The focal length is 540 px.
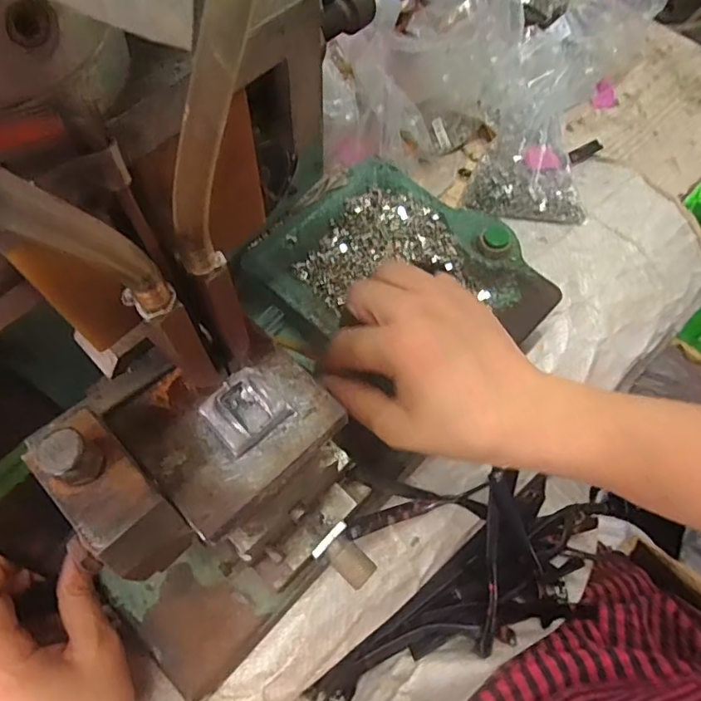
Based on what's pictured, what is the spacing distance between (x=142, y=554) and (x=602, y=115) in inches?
28.06

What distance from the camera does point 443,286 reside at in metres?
0.296

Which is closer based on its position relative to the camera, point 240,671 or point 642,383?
point 240,671

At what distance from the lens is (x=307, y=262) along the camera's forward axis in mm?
423

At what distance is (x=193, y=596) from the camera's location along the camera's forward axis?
1.159 ft

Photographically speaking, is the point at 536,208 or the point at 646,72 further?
the point at 646,72

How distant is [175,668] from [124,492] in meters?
0.180

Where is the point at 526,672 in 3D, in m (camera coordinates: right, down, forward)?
(0.120, 0.219, 0.368)

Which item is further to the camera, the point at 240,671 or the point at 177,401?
the point at 240,671

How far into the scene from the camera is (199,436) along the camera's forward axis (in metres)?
0.238

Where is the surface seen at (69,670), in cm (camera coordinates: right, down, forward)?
(-15.5, 17.7, 29.9)

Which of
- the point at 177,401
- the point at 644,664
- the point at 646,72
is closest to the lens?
the point at 177,401

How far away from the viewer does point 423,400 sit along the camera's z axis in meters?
0.271

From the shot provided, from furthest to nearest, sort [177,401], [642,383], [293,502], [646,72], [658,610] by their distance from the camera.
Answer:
[642,383]
[646,72]
[658,610]
[293,502]
[177,401]

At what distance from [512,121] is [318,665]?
21.29 inches

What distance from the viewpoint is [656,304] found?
0.521 metres

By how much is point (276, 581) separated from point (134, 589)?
0.316ft

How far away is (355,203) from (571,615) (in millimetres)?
387

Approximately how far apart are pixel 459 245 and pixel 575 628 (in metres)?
0.330

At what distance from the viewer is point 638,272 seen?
0.522 metres

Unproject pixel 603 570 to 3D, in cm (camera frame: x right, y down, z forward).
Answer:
(23.9, 20.8, 51.3)

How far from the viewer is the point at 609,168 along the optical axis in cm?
59.5

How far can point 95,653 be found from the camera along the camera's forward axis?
310 mm
